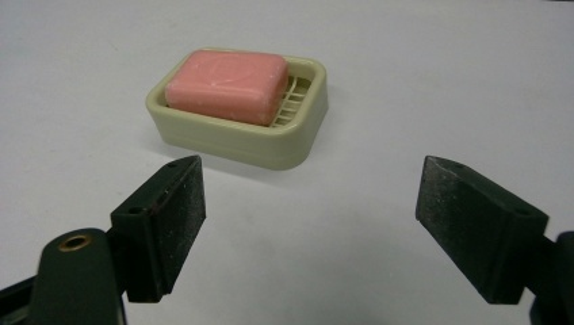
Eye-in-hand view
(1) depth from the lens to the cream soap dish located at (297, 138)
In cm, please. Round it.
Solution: The cream soap dish located at (297, 138) sits about 19 cm away.
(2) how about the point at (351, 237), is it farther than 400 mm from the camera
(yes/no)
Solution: No
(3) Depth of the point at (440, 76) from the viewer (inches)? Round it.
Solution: The depth is 10 in.
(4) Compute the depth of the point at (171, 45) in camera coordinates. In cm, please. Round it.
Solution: Its depth is about 32 cm.
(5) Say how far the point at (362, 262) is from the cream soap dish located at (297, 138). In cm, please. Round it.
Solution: That's roughly 8 cm.
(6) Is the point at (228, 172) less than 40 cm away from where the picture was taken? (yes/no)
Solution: Yes
